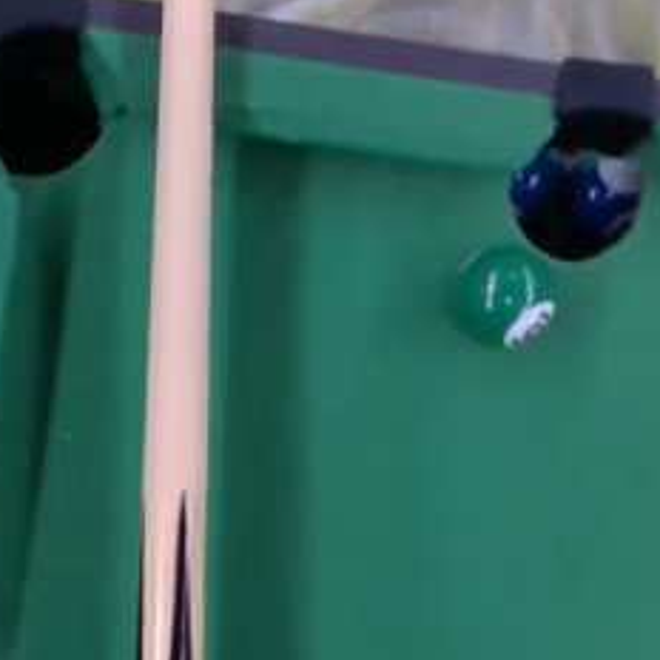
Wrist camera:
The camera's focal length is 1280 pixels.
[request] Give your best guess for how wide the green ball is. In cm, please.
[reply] 2.6 centimeters
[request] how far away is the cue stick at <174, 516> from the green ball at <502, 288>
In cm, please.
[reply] 10.2 centimeters
